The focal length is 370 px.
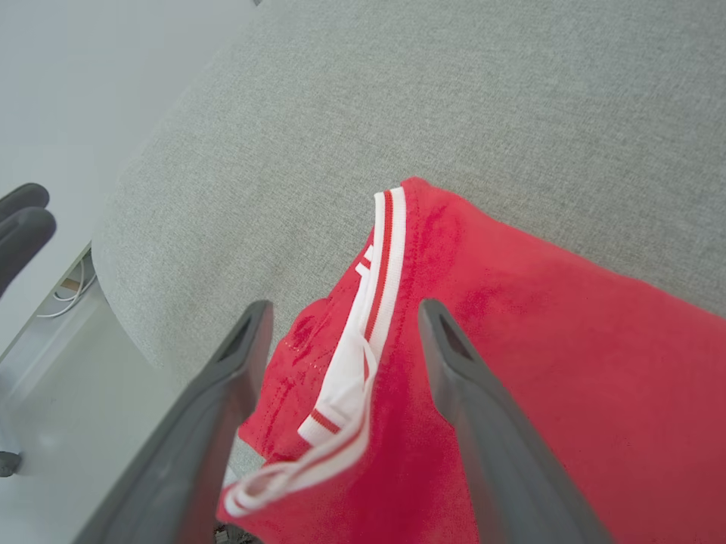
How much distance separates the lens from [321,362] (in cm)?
16.9

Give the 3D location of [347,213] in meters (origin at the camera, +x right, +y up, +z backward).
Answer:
(-0.009, 0.034, -0.213)

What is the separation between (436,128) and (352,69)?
9.3cm

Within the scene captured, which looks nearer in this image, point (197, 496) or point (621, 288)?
point (197, 496)

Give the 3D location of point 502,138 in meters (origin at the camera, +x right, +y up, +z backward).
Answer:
(0.070, 0.067, -0.187)

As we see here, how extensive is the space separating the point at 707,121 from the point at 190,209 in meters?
0.31

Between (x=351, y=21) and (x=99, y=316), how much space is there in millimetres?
1051

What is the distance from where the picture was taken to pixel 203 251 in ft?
0.86

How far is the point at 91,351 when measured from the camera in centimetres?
96.9

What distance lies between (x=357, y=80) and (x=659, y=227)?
19.6 cm

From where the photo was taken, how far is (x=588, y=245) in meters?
0.15

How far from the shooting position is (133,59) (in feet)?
2.11

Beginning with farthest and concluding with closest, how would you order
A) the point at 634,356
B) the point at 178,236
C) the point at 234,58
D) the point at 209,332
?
the point at 234,58 → the point at 178,236 → the point at 209,332 → the point at 634,356

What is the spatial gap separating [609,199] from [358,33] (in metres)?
0.22

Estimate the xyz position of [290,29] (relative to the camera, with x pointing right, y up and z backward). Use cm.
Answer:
(-6.4, 21.4, -32.1)

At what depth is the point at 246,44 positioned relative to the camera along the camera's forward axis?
352 mm

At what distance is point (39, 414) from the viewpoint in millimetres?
998

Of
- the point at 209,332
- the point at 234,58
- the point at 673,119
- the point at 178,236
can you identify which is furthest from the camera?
the point at 234,58

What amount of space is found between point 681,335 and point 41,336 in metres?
1.46

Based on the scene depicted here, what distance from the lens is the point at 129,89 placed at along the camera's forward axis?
65.6 centimetres

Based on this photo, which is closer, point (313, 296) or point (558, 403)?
point (558, 403)

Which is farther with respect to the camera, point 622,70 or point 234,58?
point 234,58

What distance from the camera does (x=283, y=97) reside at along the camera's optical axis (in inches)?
11.02
